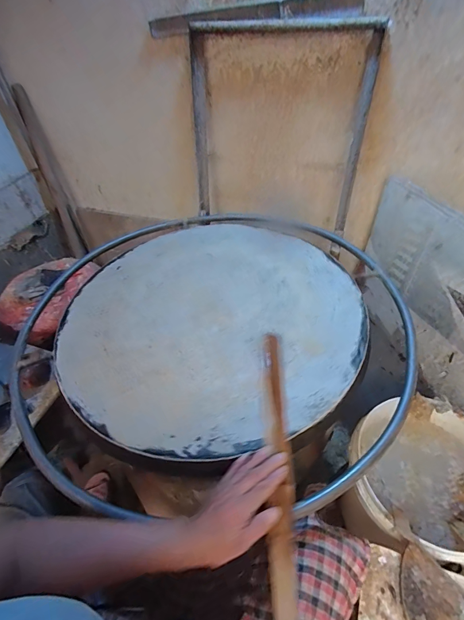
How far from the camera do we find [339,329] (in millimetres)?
659

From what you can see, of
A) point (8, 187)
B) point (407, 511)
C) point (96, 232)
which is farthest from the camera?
point (96, 232)

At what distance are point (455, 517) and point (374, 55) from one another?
37.54 inches

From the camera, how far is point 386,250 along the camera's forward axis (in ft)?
3.200

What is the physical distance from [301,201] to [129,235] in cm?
52.9

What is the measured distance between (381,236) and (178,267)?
605 millimetres

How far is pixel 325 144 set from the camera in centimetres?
92.2

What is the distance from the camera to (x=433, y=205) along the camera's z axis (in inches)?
31.41

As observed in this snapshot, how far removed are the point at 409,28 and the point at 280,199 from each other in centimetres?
47.8

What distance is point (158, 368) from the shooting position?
0.626 metres

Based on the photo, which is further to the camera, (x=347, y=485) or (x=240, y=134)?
(x=240, y=134)

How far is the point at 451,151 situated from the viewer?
0.832 metres

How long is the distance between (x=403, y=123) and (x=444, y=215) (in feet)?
0.836

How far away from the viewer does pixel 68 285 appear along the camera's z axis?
1.052 m

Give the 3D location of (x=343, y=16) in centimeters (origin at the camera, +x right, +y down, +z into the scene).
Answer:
(23.6, -61.9, 71.4)

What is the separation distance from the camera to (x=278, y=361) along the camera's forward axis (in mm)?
613

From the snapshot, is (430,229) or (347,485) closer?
(347,485)

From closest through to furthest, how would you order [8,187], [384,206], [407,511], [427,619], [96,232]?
[427,619] → [407,511] → [384,206] → [8,187] → [96,232]

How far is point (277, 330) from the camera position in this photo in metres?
0.663

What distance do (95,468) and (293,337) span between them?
3.124ft

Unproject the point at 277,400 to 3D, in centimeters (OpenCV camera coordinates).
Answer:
(7.6, 15.0, 56.4)

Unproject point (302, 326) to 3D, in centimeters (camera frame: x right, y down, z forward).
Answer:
(14.0, 3.4, 67.1)

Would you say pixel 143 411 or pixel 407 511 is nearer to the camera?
pixel 143 411
